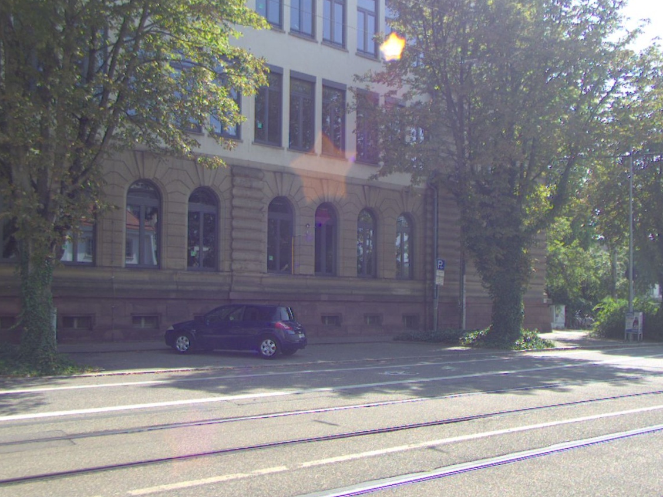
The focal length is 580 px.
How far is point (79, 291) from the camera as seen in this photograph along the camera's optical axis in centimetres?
1778

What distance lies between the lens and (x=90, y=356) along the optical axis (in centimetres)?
1360

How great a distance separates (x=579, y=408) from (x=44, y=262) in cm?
1059

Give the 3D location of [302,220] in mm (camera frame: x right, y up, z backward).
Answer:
(-1203, 1053, -23260)

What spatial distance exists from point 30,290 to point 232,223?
9.92 m

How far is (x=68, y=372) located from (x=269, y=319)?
18.7 feet

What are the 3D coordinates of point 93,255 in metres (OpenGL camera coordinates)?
(-7.77, -0.21, -18.33)

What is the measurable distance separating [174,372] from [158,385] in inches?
80.8

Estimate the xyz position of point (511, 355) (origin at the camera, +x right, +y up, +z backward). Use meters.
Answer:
(4.97, -2.89, -16.42)

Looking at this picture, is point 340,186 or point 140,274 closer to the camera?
point 140,274

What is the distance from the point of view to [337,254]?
80.1 feet

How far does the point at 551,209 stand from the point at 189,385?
1606 centimetres

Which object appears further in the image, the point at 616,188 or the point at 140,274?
the point at 616,188

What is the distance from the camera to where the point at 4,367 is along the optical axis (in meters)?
11.0

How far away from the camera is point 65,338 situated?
17139mm

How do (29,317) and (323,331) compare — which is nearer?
(29,317)

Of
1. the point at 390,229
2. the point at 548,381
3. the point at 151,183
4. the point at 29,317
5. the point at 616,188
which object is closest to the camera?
the point at 548,381

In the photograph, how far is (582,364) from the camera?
14244 mm

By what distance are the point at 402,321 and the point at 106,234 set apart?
13887 millimetres

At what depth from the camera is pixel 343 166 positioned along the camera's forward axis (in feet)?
81.5

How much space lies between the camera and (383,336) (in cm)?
2239

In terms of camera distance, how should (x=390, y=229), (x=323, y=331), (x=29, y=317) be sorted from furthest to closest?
(x=390, y=229) > (x=323, y=331) > (x=29, y=317)

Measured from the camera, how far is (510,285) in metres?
21.6
